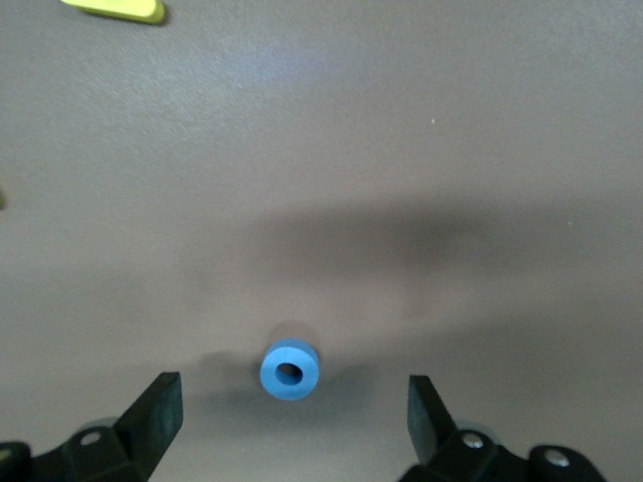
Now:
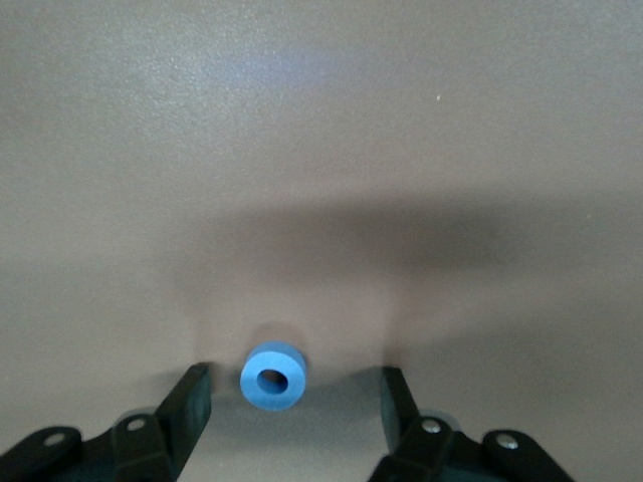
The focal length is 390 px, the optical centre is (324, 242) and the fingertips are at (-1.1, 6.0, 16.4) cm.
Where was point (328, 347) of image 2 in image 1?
[338, 342]
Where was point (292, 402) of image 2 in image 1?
[307, 392]
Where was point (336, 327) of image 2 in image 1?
[345, 324]
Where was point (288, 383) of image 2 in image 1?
[303, 375]
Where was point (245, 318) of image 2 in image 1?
[263, 317]
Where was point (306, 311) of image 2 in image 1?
[318, 311]
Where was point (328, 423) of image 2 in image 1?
[339, 411]
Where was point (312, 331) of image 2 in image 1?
[324, 328]
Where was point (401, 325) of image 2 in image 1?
[404, 322]
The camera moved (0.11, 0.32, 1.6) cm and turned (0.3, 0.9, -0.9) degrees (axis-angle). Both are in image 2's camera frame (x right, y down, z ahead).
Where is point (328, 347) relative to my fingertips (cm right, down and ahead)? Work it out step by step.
Match in image 1: (338, 342)
Lens distortion: small
With the camera's turn undone = (338, 342) rotated by (-0.3, -0.9, 0.9) degrees = (330, 344)
Disparity in y = 344 - 347 = -3 px, too small to triangulate
Depth by eye ≈ 15.0 cm
Right of the camera = (x - centre x) · depth / focal length = (328 - 324) · 15.0 / 390 = 0.2 cm
Down from the camera = (y - centre y) · depth / focal length = (347 - 242) · 15.0 / 390 = 4.0 cm
From the fingertips = (right, down, depth) - fingertips = (0.2, 4.0, 15.0) - (-1.1, 6.0, 16.4) = (1.3, -2.0, -1.4) cm
Is that point where the fingertips would close? no
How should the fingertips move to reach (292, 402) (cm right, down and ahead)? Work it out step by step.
Match in image 1: (307, 392)
Lens distortion: small
With the camera's turn undone = (307, 392) rotated by (-0.3, -0.9, 0.9) degrees = (298, 394)
Disparity in y = 394 - 402 = -8 px, too small to triangulate
Depth by eye ≈ 14.4 cm
Right of the camera = (x - centre x) · depth / focal length = (292 - 324) · 14.4 / 390 = -1.2 cm
Down from the camera = (y - centre y) · depth / focal length = (402 - 242) · 14.4 / 390 = 5.9 cm
From the fingertips = (right, down, depth) - fingertips = (-1.2, 5.9, 14.4) - (-1.1, 6.0, 16.4) = (-0.1, -0.1, -2.0) cm
Is that point where the fingertips would close? yes
